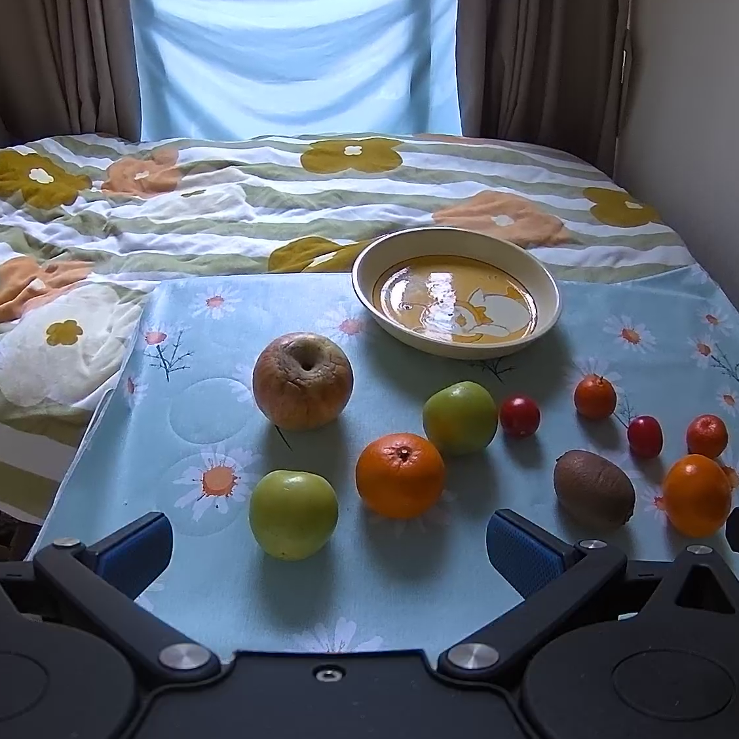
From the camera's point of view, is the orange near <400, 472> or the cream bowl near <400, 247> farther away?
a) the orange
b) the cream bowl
b
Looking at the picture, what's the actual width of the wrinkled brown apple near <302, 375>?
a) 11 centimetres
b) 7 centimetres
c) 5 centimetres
b
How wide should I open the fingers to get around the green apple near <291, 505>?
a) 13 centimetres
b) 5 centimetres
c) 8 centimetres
b
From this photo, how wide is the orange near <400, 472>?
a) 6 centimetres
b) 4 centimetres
a
